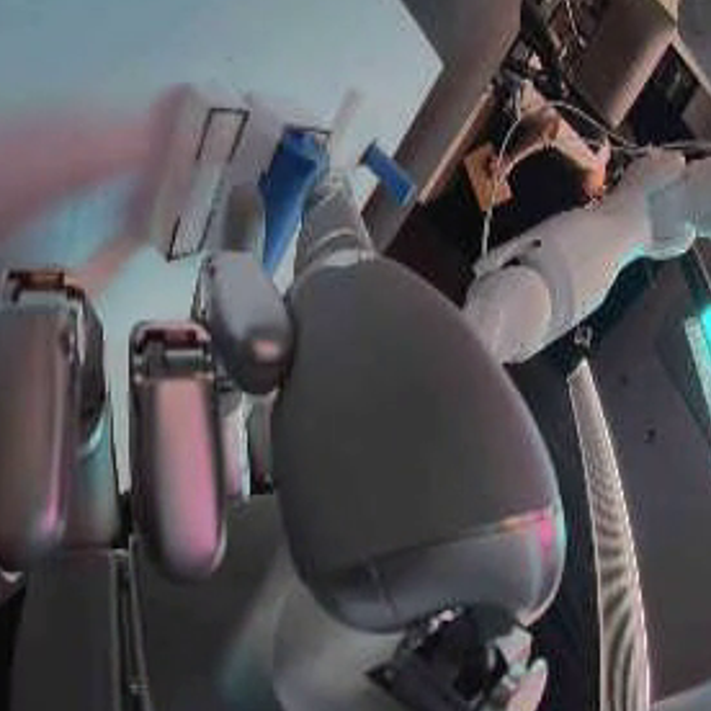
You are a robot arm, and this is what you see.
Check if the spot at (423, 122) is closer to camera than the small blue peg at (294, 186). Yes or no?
No.

